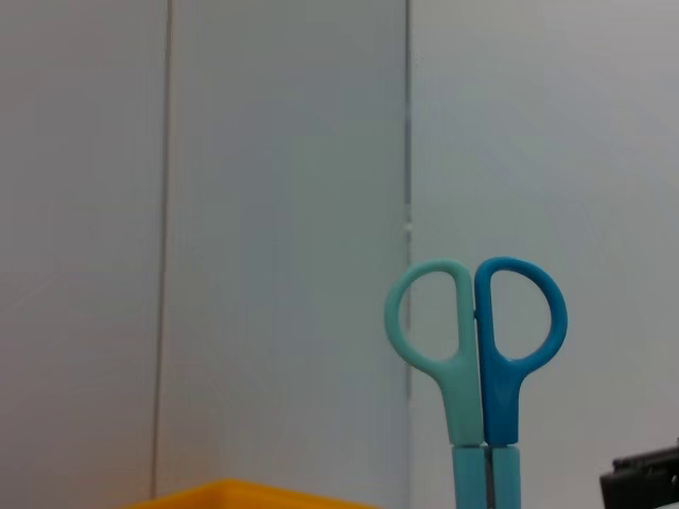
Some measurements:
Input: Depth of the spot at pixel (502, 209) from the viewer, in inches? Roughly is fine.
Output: approx. 30 inches
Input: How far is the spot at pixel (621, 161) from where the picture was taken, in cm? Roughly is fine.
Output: approx. 69 centimetres
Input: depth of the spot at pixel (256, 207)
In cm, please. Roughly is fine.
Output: approx. 58 centimetres
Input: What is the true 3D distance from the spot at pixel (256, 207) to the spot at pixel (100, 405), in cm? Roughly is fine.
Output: approx. 22 centimetres
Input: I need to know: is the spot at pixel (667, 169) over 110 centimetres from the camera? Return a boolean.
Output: false
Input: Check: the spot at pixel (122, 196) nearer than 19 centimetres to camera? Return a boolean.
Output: false
